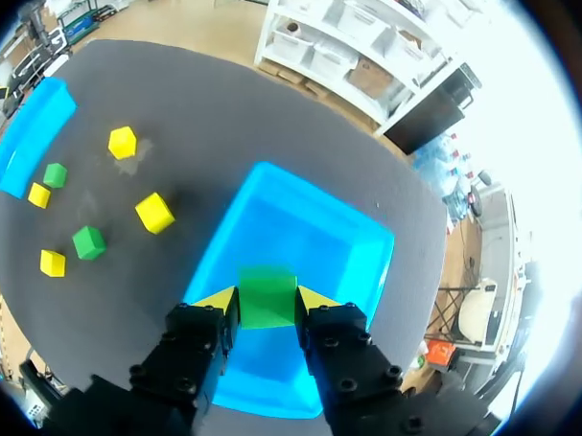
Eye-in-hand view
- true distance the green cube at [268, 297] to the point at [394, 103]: 175.9 cm
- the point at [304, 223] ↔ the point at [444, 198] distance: 143.2 cm
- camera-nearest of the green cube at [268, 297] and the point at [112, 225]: the green cube at [268, 297]
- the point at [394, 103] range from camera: 129.2 cm
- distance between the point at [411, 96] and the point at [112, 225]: 166.7 cm
